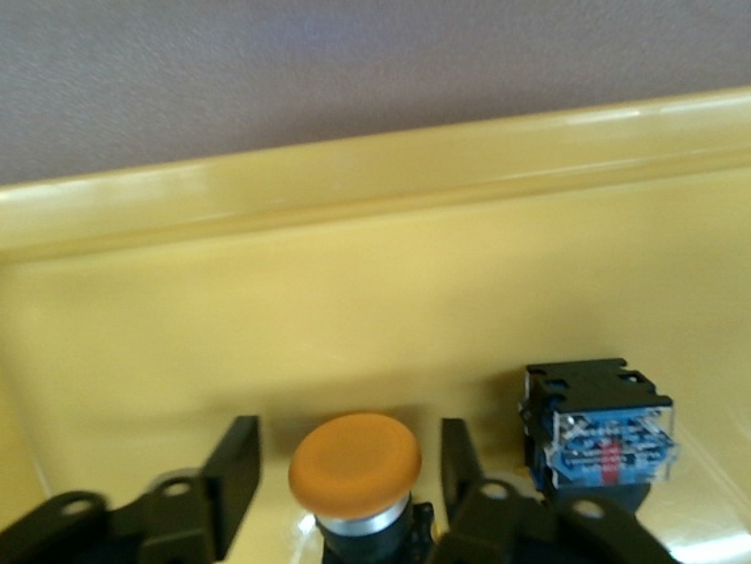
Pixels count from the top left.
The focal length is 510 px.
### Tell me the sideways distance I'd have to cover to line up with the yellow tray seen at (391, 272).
It's 1.2cm to the right.

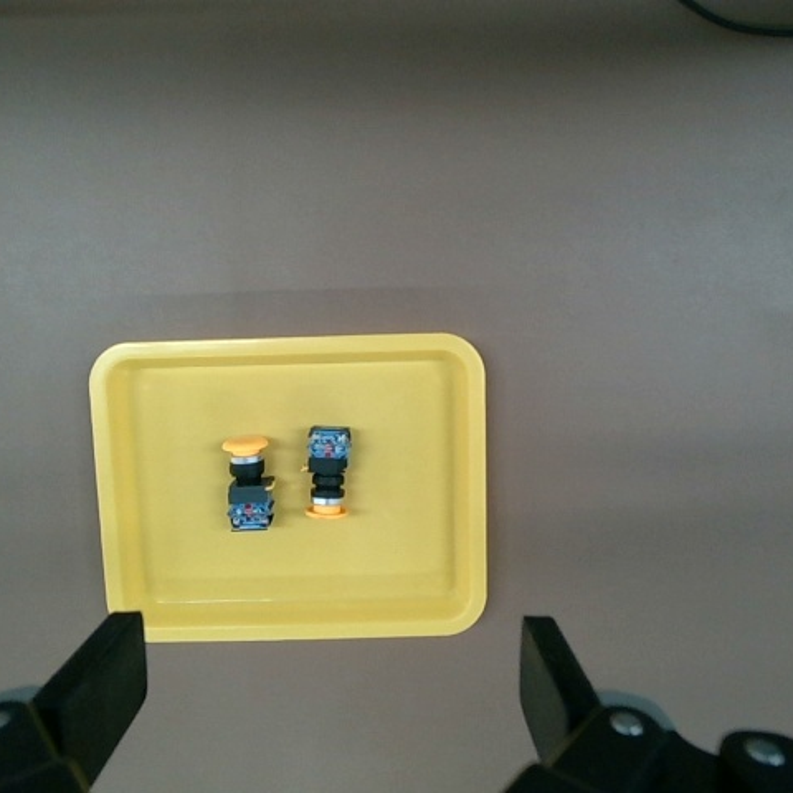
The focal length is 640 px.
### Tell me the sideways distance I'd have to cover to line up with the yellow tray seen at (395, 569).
It's 2.7cm to the right.

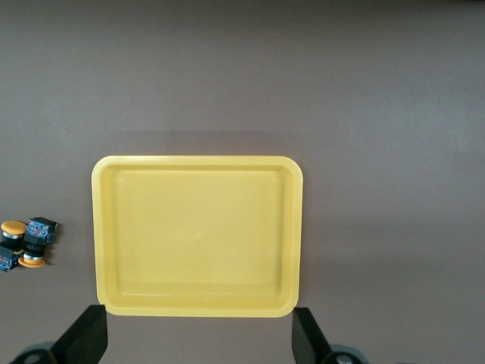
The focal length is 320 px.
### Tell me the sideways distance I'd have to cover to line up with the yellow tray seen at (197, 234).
It's 3.0cm to the left.

